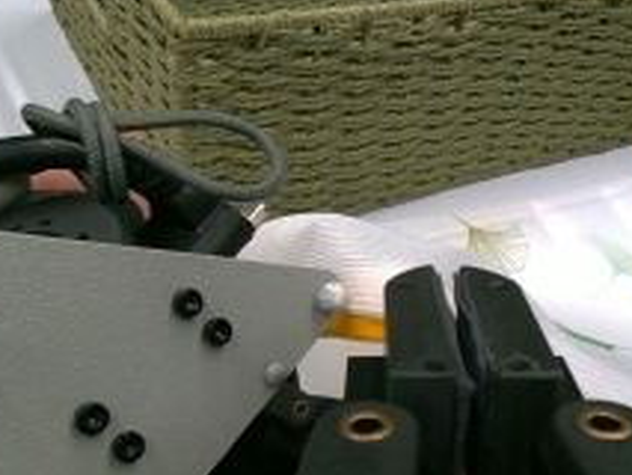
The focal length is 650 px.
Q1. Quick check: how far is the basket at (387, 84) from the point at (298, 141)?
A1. 1.9 in

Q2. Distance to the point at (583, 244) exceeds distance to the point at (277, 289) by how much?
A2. 10.1 in

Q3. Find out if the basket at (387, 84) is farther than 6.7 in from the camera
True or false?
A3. true

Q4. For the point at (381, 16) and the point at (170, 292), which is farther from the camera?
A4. the point at (381, 16)

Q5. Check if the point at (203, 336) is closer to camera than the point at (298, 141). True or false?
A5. true

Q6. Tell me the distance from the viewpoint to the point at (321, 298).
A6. 4.1 in

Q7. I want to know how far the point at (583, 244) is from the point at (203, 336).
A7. 12.3 in

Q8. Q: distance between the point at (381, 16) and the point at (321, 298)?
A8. 7.8 in

